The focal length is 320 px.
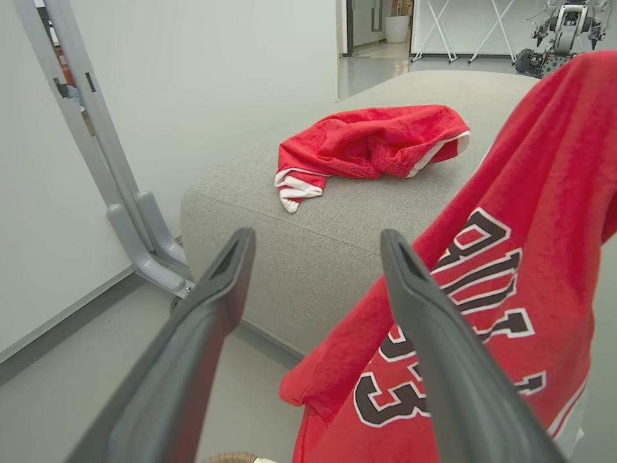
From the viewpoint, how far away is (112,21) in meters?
0.574

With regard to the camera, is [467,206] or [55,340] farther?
[55,340]

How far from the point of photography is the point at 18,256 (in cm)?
55.7

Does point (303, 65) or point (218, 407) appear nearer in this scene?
point (218, 407)

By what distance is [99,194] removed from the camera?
0.648 metres

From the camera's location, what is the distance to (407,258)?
0.088 metres

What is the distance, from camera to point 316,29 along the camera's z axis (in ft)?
3.579

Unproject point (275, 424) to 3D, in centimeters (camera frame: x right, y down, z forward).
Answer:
(-5.3, 31.4, 51.7)

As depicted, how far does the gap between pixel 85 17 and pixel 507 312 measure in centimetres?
76.3

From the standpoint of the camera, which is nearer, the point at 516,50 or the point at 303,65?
the point at 303,65

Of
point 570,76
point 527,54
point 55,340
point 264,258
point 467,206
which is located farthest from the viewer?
point 527,54

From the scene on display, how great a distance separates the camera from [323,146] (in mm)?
421

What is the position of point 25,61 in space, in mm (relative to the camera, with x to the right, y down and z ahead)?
(-470, -282, 489)

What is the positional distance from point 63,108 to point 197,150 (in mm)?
308

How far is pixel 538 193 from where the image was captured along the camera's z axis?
0.479 ft

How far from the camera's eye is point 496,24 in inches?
114.78

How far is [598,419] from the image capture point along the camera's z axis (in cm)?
47.3

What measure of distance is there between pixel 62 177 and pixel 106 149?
0.326ft

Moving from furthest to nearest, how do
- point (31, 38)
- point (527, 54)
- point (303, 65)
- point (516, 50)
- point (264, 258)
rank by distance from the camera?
point (516, 50) > point (527, 54) > point (303, 65) > point (31, 38) > point (264, 258)

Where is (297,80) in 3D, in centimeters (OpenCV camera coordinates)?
(-3.7, -52.8, 108.1)

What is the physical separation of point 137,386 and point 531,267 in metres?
0.166

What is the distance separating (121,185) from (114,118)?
141mm

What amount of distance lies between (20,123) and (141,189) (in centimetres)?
25.3
